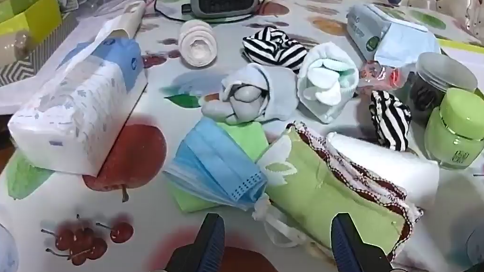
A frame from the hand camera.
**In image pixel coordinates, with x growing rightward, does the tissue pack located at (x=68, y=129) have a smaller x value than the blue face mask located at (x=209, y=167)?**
Yes

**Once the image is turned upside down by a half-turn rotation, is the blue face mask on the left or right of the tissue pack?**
Left

